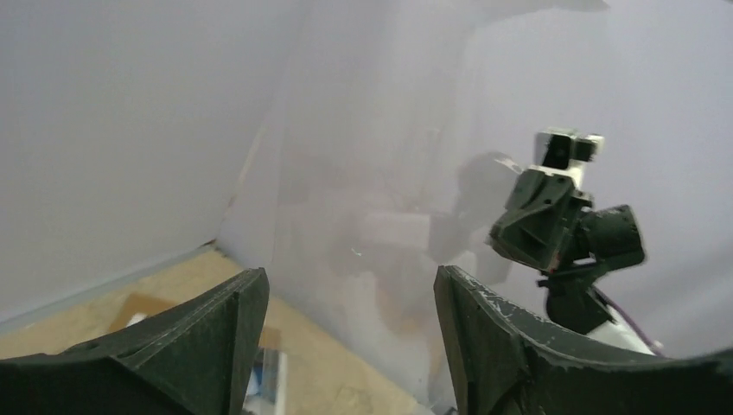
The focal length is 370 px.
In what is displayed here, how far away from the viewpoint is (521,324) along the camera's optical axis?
0.085 m

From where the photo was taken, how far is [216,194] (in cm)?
88.6

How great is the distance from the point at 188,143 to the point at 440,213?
518 millimetres

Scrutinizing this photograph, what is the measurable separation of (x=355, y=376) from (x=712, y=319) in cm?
68.9

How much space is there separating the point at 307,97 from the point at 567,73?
20.82 inches

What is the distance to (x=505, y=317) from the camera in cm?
9.0

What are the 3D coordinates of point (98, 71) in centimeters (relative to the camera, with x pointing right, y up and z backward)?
(-36.1, 18.4, -48.4)

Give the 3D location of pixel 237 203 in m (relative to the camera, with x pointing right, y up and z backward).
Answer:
(-0.350, 0.019, -0.961)

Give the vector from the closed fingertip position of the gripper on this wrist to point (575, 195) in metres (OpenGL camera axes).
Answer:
(0.222, 0.041, -0.241)

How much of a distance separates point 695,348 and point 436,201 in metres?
0.544

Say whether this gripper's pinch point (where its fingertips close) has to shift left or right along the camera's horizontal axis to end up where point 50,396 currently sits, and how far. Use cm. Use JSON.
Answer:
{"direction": "left", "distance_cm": 3.5}

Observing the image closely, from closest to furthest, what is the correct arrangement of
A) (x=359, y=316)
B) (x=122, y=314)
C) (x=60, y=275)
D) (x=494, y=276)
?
(x=60, y=275), (x=122, y=314), (x=494, y=276), (x=359, y=316)

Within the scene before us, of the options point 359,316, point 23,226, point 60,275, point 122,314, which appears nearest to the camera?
point 23,226

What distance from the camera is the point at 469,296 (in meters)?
0.108

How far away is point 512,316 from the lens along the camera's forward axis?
0.296 feet

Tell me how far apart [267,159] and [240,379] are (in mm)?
837

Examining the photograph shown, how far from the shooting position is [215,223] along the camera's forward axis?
95.7cm

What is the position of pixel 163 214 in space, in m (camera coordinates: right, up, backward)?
(-0.427, -0.008, -0.757)

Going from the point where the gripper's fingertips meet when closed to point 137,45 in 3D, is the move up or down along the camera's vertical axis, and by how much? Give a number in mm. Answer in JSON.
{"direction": "up", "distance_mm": 256}

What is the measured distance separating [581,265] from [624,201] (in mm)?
338

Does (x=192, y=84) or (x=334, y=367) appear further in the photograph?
(x=334, y=367)

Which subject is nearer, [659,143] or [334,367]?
[659,143]

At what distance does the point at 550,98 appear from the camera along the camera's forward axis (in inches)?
26.71

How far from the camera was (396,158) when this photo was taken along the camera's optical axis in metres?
0.794

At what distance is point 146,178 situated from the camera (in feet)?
2.171

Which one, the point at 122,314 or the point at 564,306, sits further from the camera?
the point at 122,314

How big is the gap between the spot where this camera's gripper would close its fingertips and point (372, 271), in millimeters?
725
